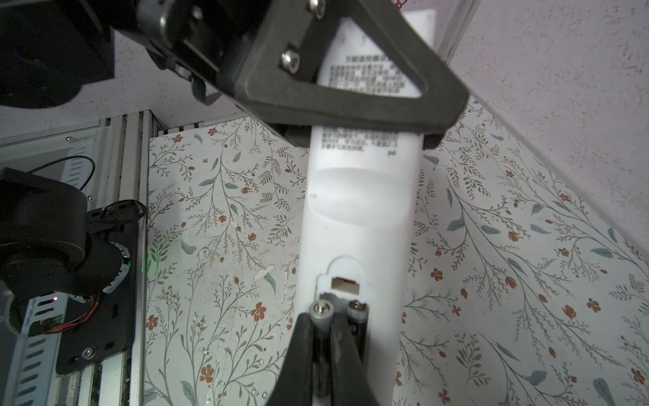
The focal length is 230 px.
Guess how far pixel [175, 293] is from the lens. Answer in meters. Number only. 0.296
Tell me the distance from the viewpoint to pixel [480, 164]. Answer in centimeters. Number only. 43.4
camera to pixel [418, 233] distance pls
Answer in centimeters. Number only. 35.5
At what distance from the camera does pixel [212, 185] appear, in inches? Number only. 15.1
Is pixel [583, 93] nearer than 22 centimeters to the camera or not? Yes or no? no
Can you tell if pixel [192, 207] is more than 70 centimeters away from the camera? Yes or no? no
